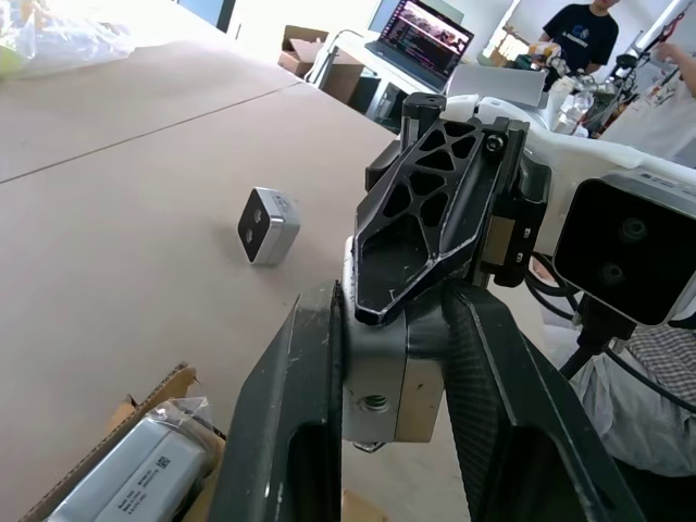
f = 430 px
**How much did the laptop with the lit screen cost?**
Can't tell from the photo.

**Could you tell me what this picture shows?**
A black robotic gripper reaches over a light tabletop with a small silver-and-black device and a packaged item on it, while a laptop, cardboard box and people are in the background.

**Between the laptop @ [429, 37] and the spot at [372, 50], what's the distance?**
About 8.5 inches

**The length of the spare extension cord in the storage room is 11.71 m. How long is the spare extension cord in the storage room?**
The spare extension cord is 11.71 m long.

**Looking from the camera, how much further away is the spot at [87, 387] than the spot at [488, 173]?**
About 2.5 inches

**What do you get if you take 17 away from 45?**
Taking 17 away from 45 leaves 28.

